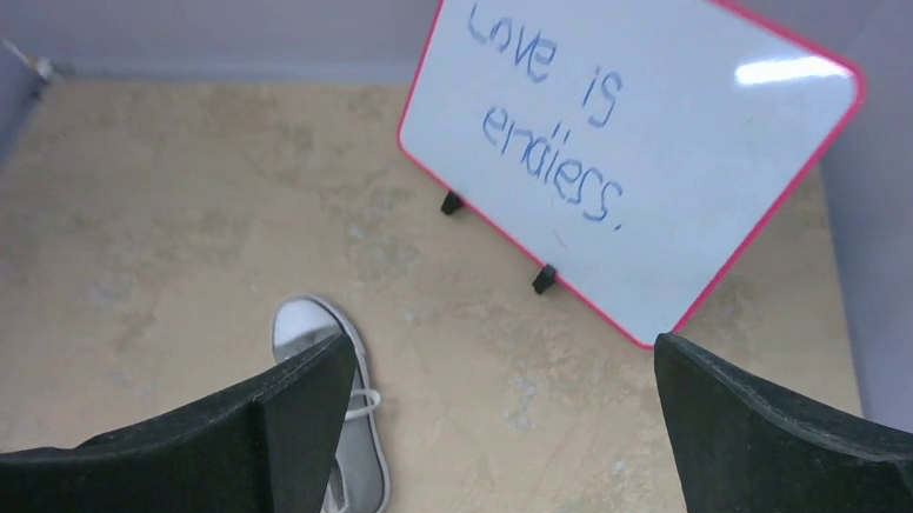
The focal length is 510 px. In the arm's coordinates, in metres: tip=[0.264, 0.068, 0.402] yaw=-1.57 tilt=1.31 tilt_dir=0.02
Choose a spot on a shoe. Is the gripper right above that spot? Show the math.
Shoe: at (310, 320)
Spot straight below the gripper: (533, 466)
Error right in the image ~ -0.234 m
Error up in the image ~ 0.144 m
Image right, in the arm's axes = (cos(yaw), sin(yaw)) = (cos(-1.57), sin(-1.57)) = (0.001, -1.000)
Image up, in the arm's axes = (-sin(yaw), cos(yaw)) = (1.000, 0.001)
Move = error right * image right + error up * image up = -0.234 * (0.001, -1.000) + 0.144 * (1.000, 0.001) = (0.144, 0.234) m
Goal = tip + move = (0.264, 0.068) + (0.144, 0.234) = (0.408, 0.302) m
Length of the move = sqrt(0.144**2 + 0.234**2) = 0.275 m
Lined up (within 0.02 m)? 0.275 >= 0.02, so no
